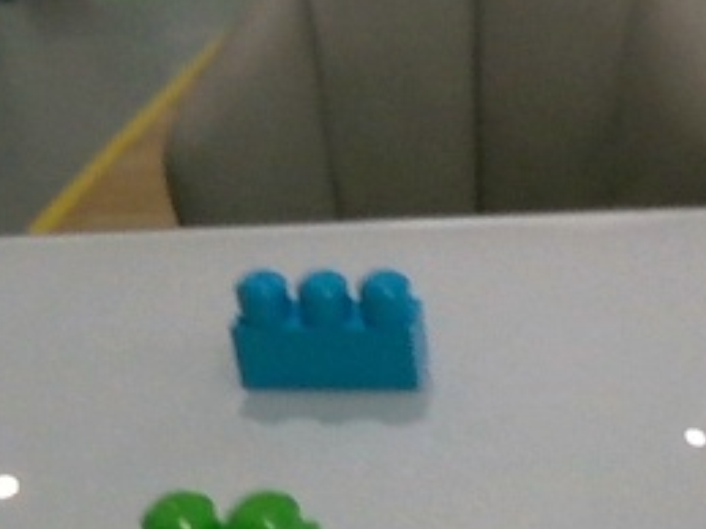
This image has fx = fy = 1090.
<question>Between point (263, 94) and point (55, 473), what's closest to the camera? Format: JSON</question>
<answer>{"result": "point (55, 473)"}</answer>
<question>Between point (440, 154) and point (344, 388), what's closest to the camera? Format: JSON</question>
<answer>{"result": "point (344, 388)"}</answer>
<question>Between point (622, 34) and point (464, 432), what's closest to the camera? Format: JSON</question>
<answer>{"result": "point (464, 432)"}</answer>
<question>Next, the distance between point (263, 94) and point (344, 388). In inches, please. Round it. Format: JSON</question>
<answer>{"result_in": 16}</answer>
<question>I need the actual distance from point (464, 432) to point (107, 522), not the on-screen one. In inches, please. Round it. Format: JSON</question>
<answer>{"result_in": 7}</answer>
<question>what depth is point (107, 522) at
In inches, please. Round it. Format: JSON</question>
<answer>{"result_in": 20}</answer>
